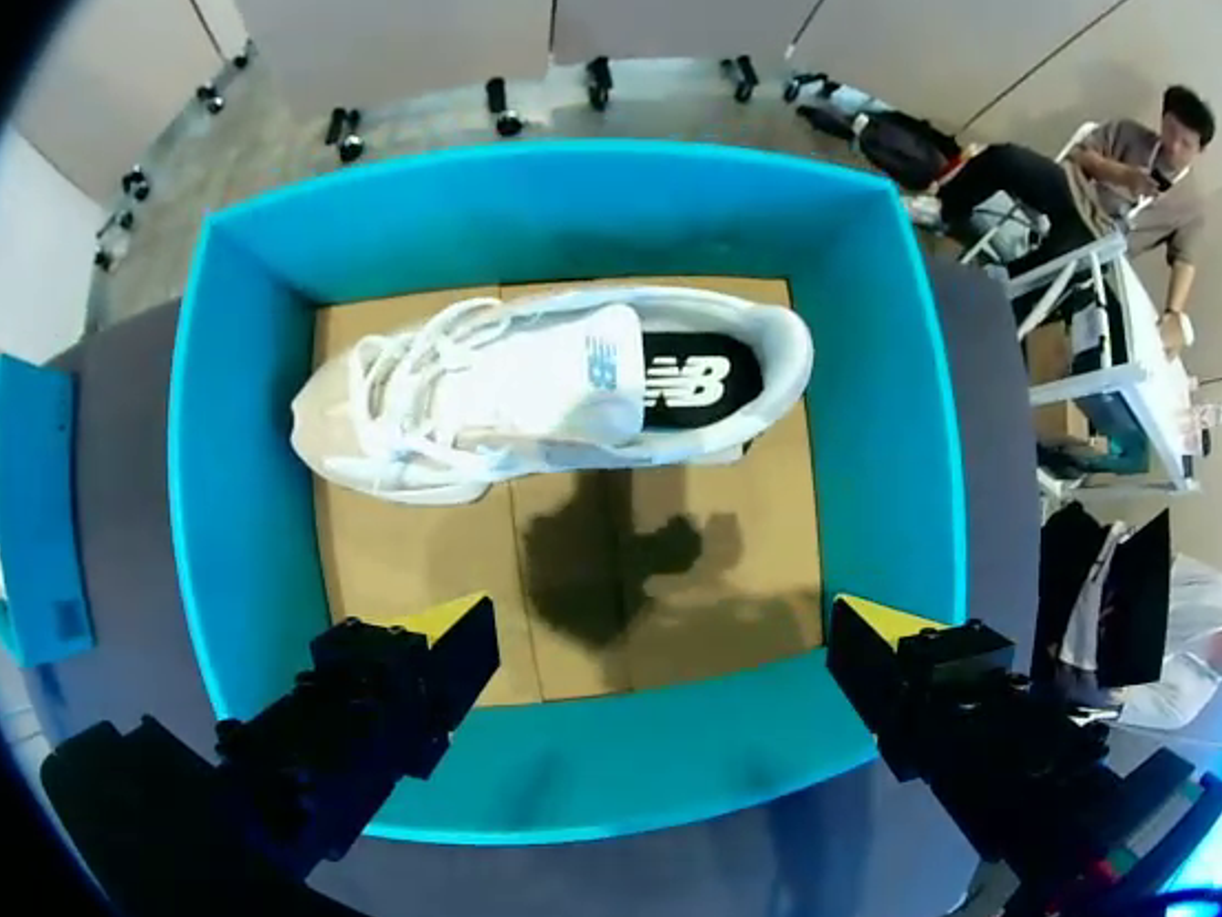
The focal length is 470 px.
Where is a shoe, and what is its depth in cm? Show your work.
Location: (597, 376)
Endpoints: (536, 296), (563, 469)
Apparent size = √((563 − 536)² + (469 − 296)²) = 175 px
True size ≈ 7.7 cm
Distance = focal length × true size ÷ apparent size = 470 × 7.7 ÷ 175 = 20.7 cm
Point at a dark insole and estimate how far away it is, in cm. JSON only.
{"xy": [701, 374], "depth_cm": 26.6}
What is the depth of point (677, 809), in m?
0.153
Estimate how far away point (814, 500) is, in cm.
32.4
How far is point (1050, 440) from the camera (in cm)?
84.7
